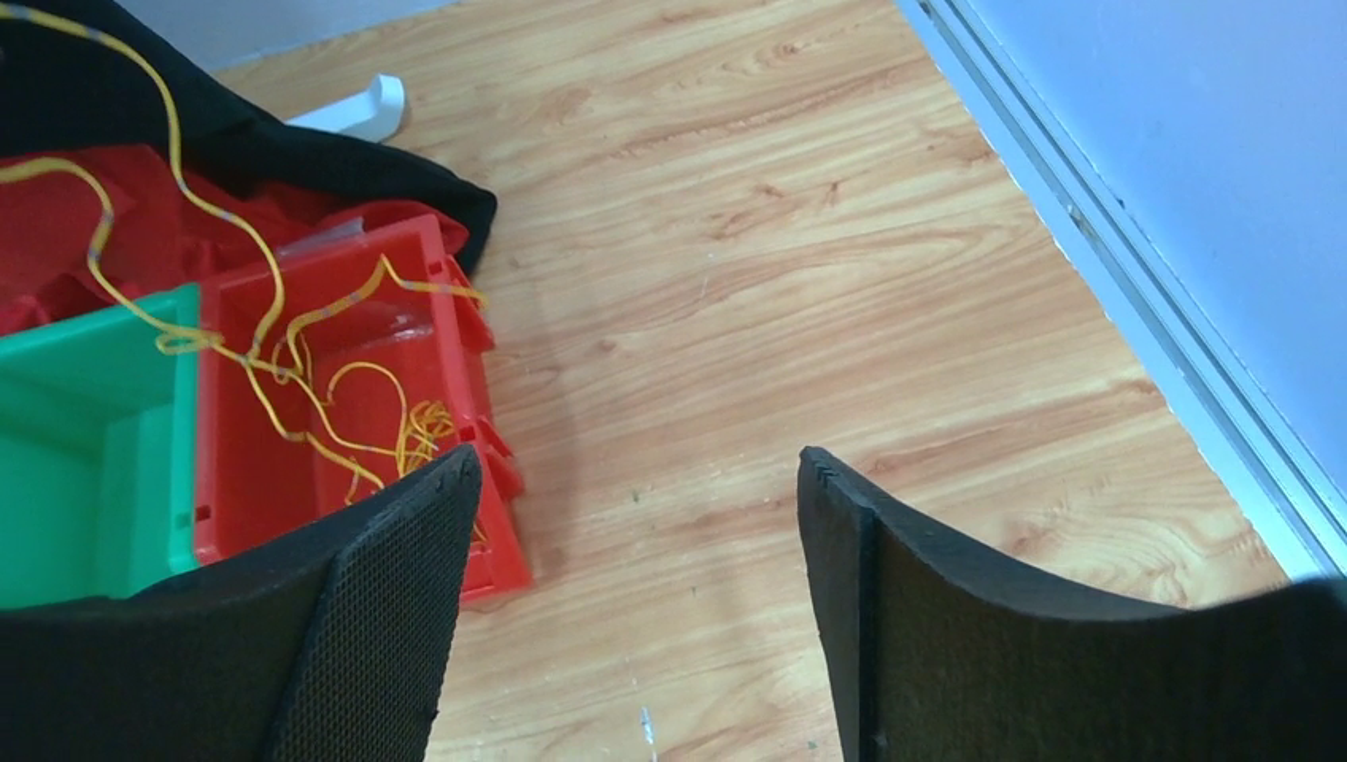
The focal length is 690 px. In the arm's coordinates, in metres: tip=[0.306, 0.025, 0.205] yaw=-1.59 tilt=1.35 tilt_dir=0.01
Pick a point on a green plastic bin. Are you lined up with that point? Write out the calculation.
Green plastic bin: at (96, 392)
Spot straight below the gripper: (700, 607)
Gap right in the picture ≈ -0.322 m
Gap up in the picture ≈ 0.108 m
Picture right, in the arm's axes = (cos(yaw), sin(yaw)) = (cos(-1.59), sin(-1.59)) = (-0.019, -1.000)
Picture up, in the arm's axes = (-sin(yaw), cos(yaw)) = (1.000, -0.019)
Move = gap right * picture right + gap up * picture up = -0.322 * (-0.019, -1.000) + 0.108 * (1.000, -0.019) = (0.114, 0.320) m
Goal = tip + move = (0.306, 0.025) + (0.114, 0.320) = (0.420, 0.345) m
Length of the move = sqrt(0.114^2 + 0.320^2) = 0.340 m
Lined up (within 0.02 m)? 0.340 >= 0.02, so no
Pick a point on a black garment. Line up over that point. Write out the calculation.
Black garment: at (77, 94)
Spot straight below the gripper: (700, 607)
Gap right in the picture ≈ -0.170 m
Gap up in the picture ≈ 0.117 m
Picture right, in the arm's axes = (cos(yaw), sin(yaw)) = (cos(-1.59), sin(-1.59)) = (-0.019, -1.000)
Picture up, in the arm's axes = (-sin(yaw), cos(yaw)) = (1.000, -0.019)
Move = gap right * picture right + gap up * picture up = -0.170 * (-0.019, -1.000) + 0.117 * (1.000, -0.019) = (0.120, 0.168) m
Goal = tip + move = (0.306, 0.025) + (0.120, 0.168) = (0.426, 0.193) m
Length of the move = sqrt(0.120^2 + 0.168^2) = 0.206 m
Lined up to begin with (within 0.02 m)? 0.206 >= 0.02, so no
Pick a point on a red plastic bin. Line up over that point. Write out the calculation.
Red plastic bin: at (269, 484)
Spot straight below the gripper: (700, 607)
Gap right in the picture ≈ -0.200 m
Gap up in the picture ≈ 0.050 m
Picture right, in the arm's axes = (cos(yaw), sin(yaw)) = (cos(-1.59), sin(-1.59)) = (-0.019, -1.000)
Picture up, in the arm's axes = (-sin(yaw), cos(yaw)) = (1.000, -0.019)
Move = gap right * picture right + gap up * picture up = -0.200 * (-0.019, -1.000) + 0.050 * (1.000, -0.019) = (0.054, 0.199) m
Goal = tip + move = (0.306, 0.025) + (0.054, 0.199) = (0.360, 0.224) m
Length of the move = sqrt(0.054^2 + 0.199^2) = 0.206 m
Lined up to begin with (within 0.02 m)? 0.206 >= 0.02, so no
